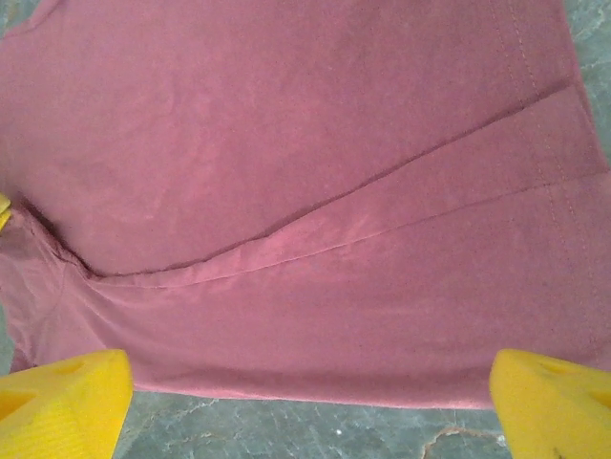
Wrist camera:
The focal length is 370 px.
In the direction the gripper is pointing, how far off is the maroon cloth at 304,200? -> 0.124 meters.
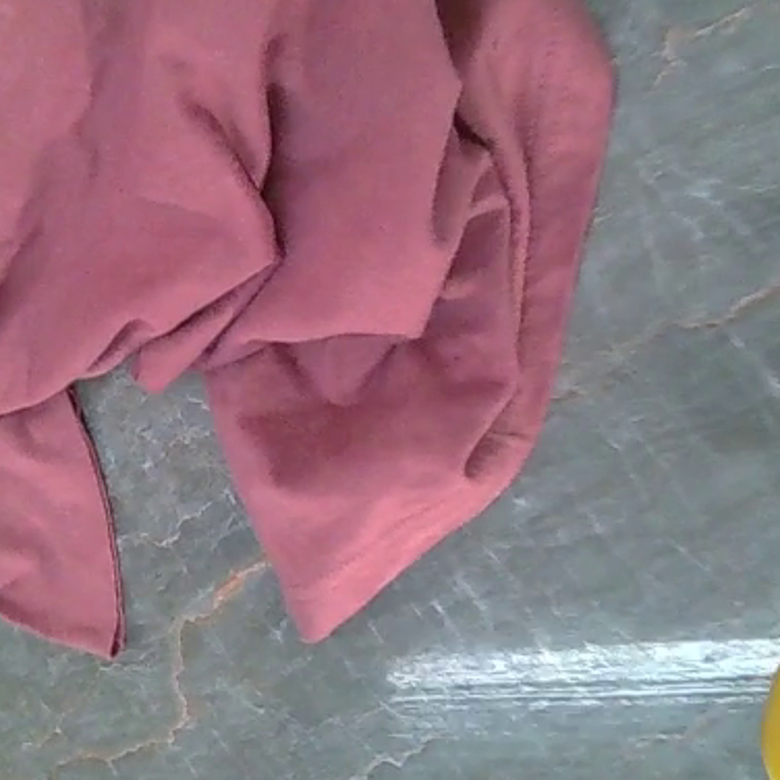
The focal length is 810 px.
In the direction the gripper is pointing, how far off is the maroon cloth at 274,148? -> 0.165 meters.
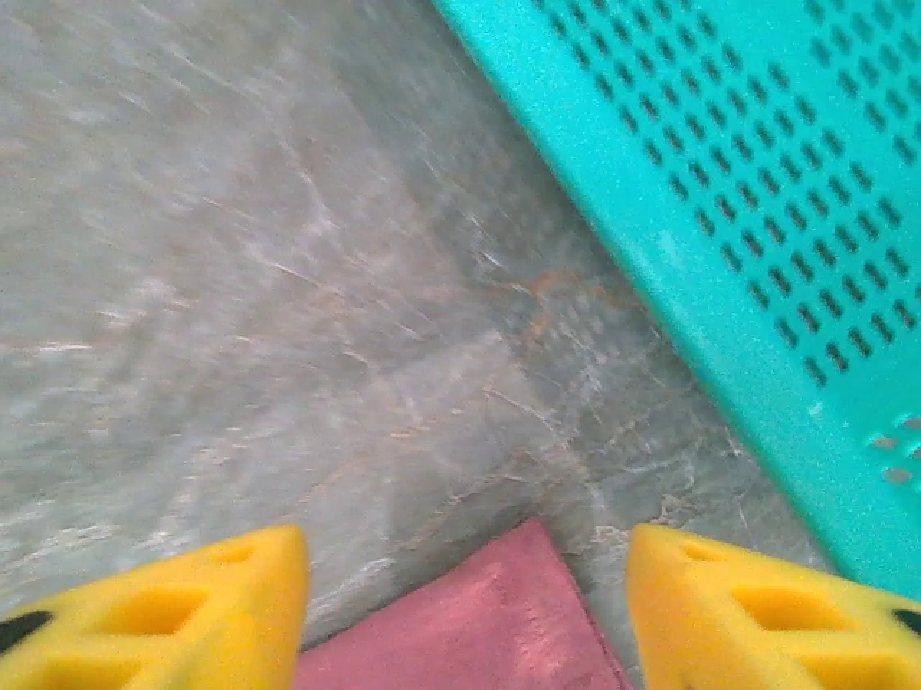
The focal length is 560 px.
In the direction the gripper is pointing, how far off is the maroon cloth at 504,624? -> 0.048 meters.
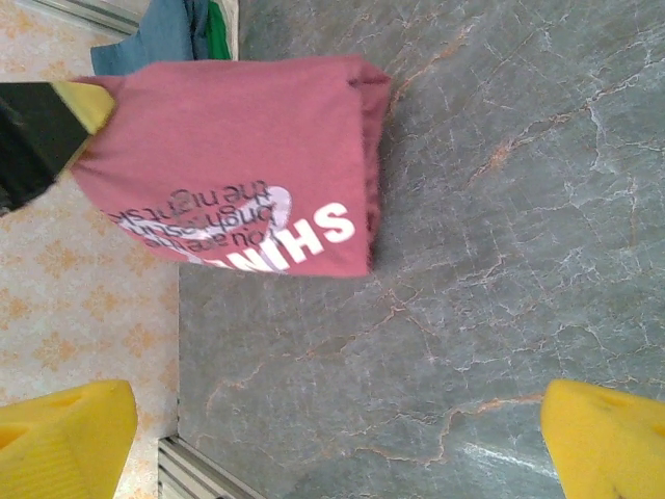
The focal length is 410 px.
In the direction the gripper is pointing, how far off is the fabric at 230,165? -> 0.218 meters.
